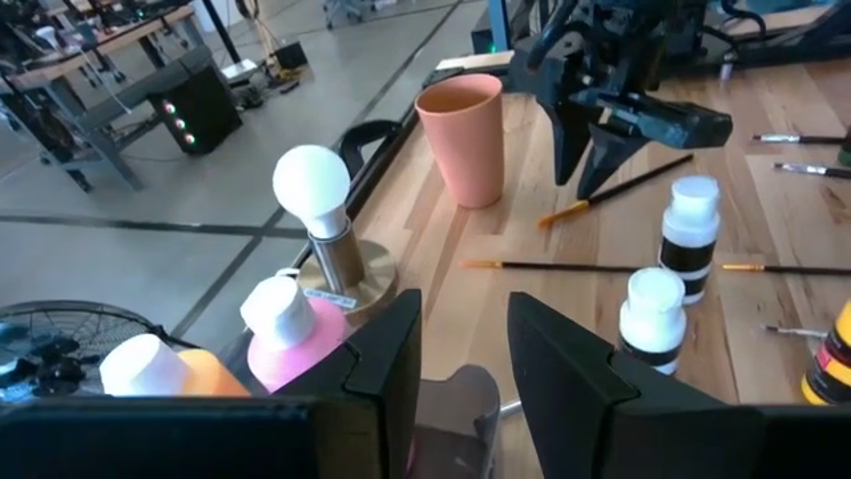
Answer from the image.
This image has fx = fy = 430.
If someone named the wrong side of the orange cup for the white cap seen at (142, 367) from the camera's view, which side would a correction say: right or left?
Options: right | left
left

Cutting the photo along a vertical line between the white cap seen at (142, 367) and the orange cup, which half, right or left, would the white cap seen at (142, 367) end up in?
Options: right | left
left

